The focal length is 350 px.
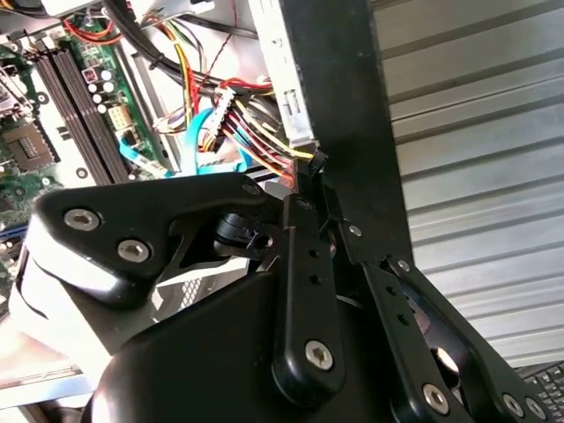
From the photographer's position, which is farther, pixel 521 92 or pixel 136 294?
pixel 521 92

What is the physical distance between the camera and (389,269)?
117 millimetres

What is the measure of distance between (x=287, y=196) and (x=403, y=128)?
0.255m

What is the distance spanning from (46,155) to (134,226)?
332 millimetres

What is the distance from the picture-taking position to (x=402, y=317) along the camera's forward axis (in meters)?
0.087

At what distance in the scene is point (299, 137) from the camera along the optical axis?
0.171m

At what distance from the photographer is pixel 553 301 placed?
0.413 m

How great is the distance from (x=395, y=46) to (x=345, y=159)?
0.643 ft

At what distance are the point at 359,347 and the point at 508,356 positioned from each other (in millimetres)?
488

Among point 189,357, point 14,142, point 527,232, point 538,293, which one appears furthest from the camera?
point 538,293

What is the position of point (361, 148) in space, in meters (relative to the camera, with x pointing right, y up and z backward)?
(0.039, 0.029, -0.166)

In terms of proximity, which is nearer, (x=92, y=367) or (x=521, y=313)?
(x=92, y=367)

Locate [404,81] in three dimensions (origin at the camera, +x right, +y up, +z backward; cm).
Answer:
(11.4, 11.8, -31.9)

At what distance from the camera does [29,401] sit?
0.250m

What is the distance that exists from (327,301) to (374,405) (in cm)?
2.3

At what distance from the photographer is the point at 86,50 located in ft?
0.984

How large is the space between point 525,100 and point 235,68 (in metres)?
0.270

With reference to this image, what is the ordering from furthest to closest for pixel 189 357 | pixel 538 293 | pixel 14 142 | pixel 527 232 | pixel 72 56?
pixel 538 293
pixel 527 232
pixel 14 142
pixel 72 56
pixel 189 357

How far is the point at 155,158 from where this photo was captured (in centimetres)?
33.9

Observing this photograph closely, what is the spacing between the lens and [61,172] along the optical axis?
0.349 meters

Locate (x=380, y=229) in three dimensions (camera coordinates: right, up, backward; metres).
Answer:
(0.052, -0.010, -0.184)

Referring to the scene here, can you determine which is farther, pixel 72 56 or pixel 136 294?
pixel 72 56

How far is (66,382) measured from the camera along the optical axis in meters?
0.241
